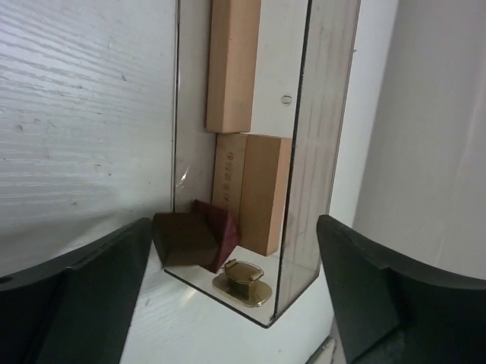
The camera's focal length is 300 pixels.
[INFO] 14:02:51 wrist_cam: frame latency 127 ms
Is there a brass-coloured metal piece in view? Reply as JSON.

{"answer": "yes"}

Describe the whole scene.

A long, narrow container with clear sides sits on a pale grey surface with a faint wood-like grain. Inside it are brown blocks, a dark red piece and a shiny brass-coloured metal piece near one end. Two dark, blurry gripper fingers come in from the bottom corners, and a plain pale area fills the right side.

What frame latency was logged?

The logged frame latency was 127 ms.

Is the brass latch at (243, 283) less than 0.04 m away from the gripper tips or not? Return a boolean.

False

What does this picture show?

A gripper's dark fingers reach towards a narrow clear-sided tray holding brown blocks, a dark red piece and a brass-coloured metal piece.

